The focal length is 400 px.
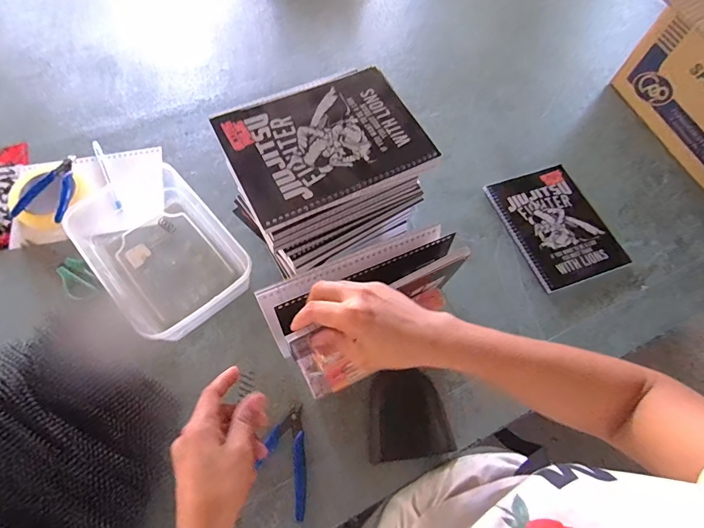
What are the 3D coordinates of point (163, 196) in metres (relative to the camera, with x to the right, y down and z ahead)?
(-0.297, -0.106, 0.627)

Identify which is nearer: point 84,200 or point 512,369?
point 512,369

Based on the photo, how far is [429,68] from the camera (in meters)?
0.77

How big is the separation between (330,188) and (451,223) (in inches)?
11.04

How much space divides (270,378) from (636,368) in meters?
0.39

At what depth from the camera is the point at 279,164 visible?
39.6cm

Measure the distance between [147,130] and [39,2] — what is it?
466 millimetres

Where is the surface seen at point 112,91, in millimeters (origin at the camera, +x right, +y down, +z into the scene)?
(-437, -315, 726)

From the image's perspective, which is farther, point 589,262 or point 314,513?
point 589,262

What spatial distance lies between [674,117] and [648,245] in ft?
0.85

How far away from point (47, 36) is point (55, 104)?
0.21m

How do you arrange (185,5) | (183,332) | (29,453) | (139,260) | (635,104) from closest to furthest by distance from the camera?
(29,453), (183,332), (139,260), (635,104), (185,5)

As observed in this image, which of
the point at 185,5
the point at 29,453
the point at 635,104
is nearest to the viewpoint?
the point at 29,453

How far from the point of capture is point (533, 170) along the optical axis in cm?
67.7

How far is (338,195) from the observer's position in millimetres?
384

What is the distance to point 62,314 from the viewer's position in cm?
52.3

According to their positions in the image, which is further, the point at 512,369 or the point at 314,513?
the point at 314,513

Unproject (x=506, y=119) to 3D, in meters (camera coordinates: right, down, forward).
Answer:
(0.289, -0.270, 0.744)

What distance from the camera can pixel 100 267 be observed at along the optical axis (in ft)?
1.68

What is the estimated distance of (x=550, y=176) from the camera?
66.4 cm

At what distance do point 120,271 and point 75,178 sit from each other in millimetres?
185

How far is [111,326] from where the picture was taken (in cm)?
51.7

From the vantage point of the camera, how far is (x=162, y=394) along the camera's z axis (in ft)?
1.62
